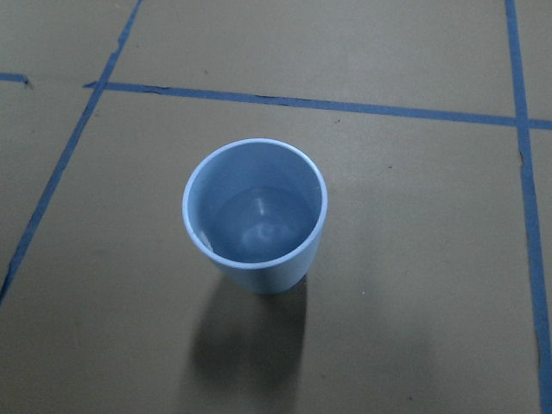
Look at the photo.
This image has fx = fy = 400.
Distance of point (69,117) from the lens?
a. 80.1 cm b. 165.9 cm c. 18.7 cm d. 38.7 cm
d
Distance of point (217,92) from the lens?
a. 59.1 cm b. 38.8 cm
b
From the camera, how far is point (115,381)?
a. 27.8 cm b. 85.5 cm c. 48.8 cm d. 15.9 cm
a
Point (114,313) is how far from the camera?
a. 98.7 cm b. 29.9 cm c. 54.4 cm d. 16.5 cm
b
